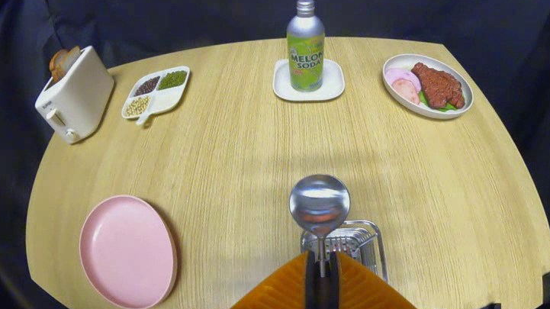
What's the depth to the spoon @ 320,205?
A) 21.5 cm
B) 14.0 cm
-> B)
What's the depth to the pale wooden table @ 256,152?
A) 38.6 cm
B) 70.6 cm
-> A)
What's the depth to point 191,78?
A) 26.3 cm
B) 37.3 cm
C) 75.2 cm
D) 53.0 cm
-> D)
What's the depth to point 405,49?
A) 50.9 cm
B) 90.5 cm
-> A)
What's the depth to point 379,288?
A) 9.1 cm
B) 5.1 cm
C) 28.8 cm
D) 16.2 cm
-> A)
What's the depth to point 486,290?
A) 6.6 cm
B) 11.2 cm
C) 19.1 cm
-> C)
